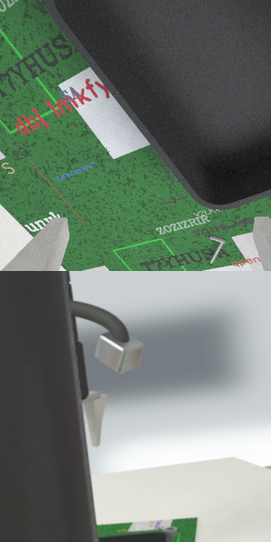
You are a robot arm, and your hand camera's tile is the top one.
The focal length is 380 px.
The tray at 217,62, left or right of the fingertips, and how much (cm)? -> right by 3.5cm
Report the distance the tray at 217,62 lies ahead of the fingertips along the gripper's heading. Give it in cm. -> 12.8cm
